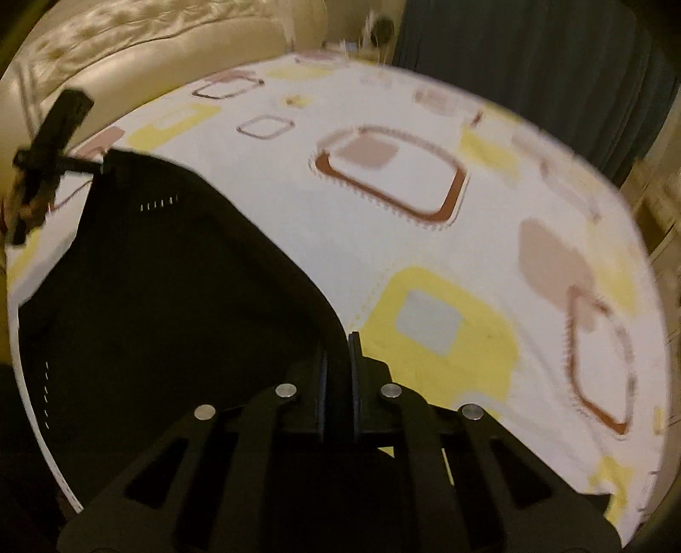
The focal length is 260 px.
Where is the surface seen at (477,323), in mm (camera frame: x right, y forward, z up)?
(142, 241, -51)

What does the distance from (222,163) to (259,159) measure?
0.199 ft

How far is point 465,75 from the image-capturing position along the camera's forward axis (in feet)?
4.93

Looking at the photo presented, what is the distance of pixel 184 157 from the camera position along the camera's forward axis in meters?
0.37

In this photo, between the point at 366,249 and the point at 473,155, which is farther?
the point at 473,155

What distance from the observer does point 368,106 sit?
0.48 meters

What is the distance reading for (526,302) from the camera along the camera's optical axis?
25.5 centimetres

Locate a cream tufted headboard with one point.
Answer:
(127, 51)

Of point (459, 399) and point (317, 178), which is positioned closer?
point (459, 399)

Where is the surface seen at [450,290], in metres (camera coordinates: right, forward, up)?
(0.118, 0.260, -0.018)

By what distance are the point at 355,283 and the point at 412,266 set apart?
2.60 inches

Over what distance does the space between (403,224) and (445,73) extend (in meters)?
2.21

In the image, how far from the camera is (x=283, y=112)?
1.473ft

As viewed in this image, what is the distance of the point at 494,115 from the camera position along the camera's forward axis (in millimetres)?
555

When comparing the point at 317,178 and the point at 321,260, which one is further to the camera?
the point at 317,178

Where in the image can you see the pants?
(170, 289)

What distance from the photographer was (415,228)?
30.1 cm

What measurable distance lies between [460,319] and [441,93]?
26.80 inches

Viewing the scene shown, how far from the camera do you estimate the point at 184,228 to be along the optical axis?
186 mm
